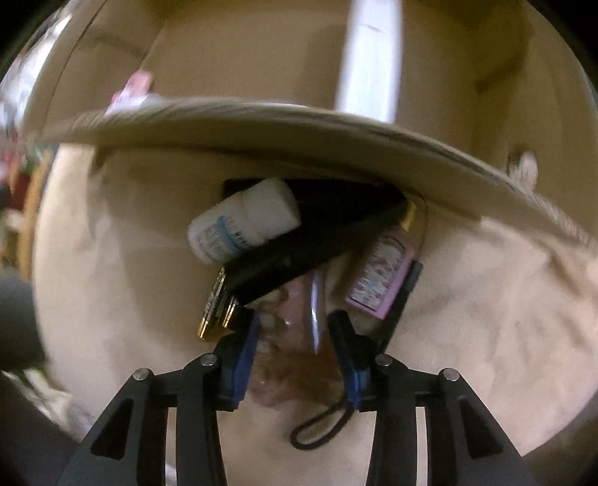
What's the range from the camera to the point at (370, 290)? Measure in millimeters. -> 97 mm
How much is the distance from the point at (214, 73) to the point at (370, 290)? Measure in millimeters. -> 163 mm
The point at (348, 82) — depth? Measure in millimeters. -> 99 mm
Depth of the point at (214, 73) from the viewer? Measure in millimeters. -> 108 mm
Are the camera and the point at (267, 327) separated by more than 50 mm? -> yes
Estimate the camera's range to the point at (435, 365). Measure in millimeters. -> 99 mm
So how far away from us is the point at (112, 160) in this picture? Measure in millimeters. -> 121 mm
